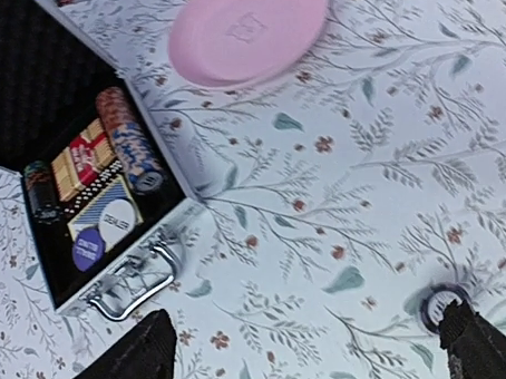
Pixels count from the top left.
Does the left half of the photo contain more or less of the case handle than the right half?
more
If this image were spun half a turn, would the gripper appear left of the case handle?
yes
